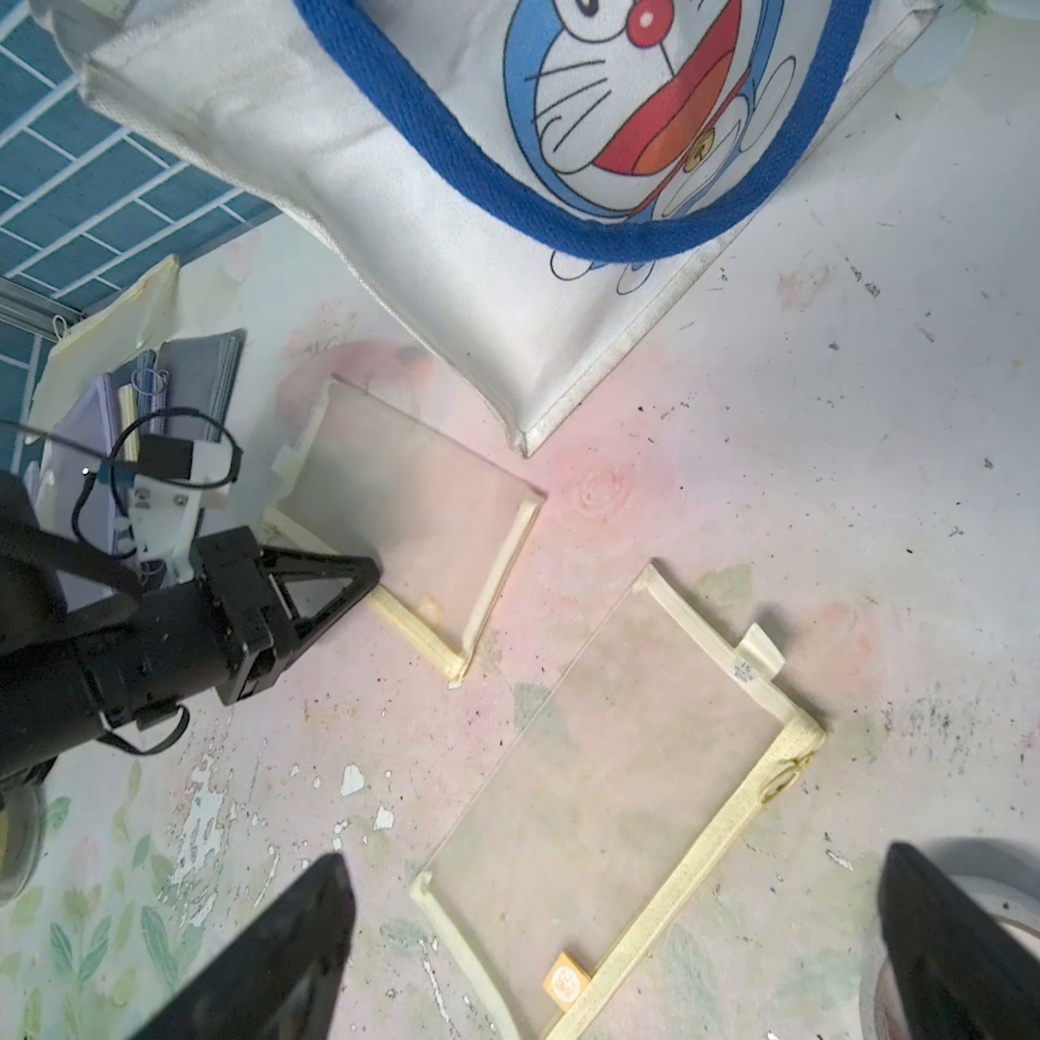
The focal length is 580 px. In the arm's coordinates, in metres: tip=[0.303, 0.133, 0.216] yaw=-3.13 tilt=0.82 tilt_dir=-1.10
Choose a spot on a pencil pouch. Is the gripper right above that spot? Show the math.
Pencil pouch: pixel (410, 501)
Where the gripper would land: (786, 758)
Offset right in the image ≈ -0.243 m
Offset up in the image ≈ 0.147 m
Image right, in the arm's axes = (cos(yaw), sin(yaw)) = (cos(-3.13), sin(-3.13)) = (-1.000, -0.012)
Image up, in the arm's axes = (-sin(yaw), cos(yaw)) = (0.012, -1.000)
Move = offset right × image right + offset up × image up = -0.243 × (-1.000, -0.012) + 0.147 × (0.012, -1.000) = (0.245, -0.144) m
New position = tip + move = (0.303, 0.133) + (0.245, -0.144) = (0.548, -0.011) m
Length of the move = √(0.245² + (-0.144)²) = 0.284 m
Lined up (within 0.02 m)? 0.284 ≥ 0.02, so no
